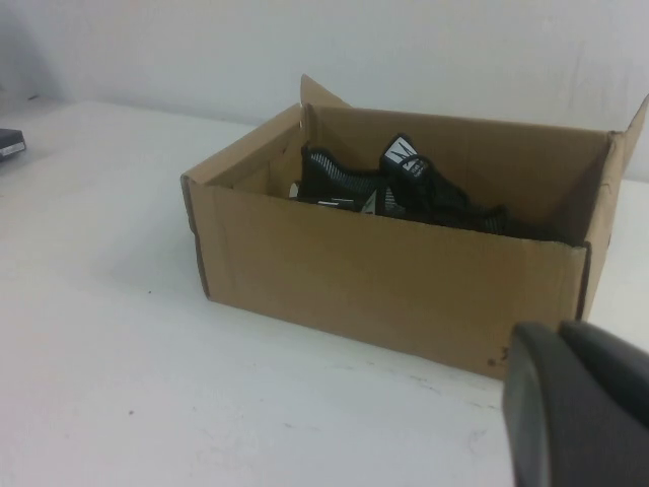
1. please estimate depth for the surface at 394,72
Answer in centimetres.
Looks like 83.7 centimeters.
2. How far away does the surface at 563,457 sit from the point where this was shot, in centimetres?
Somewhere near 7.5 centimeters.
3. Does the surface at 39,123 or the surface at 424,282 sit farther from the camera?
The surface at 39,123, by depth.
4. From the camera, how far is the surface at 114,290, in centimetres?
61.2 centimeters or so.
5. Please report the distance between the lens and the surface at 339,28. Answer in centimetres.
The surface at 339,28 sits about 85.0 centimeters away.
